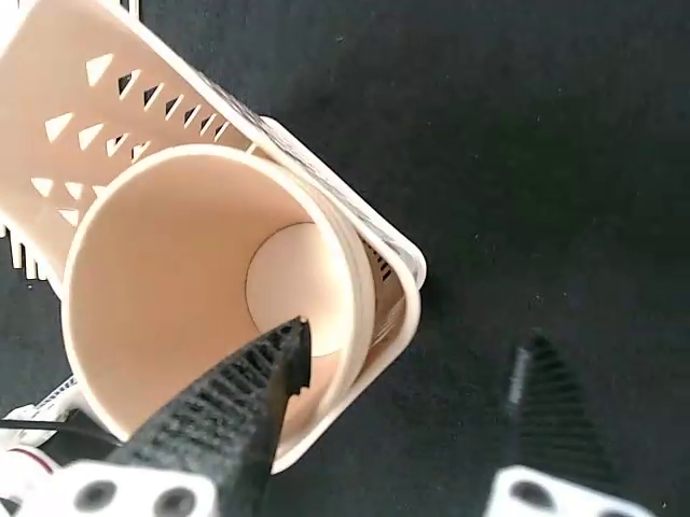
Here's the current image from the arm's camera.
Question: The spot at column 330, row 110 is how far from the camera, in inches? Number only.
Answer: 10.9

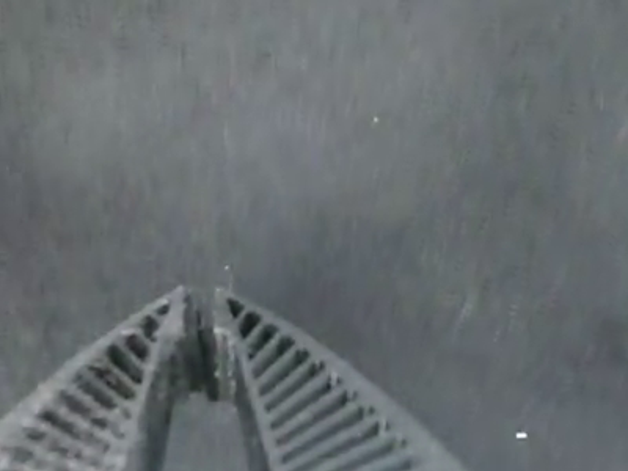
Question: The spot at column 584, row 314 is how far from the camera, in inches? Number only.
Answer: 7.2

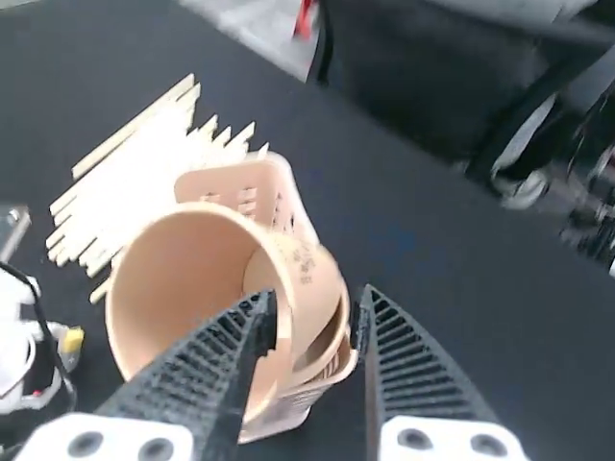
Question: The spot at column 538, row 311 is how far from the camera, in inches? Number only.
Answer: 16.0

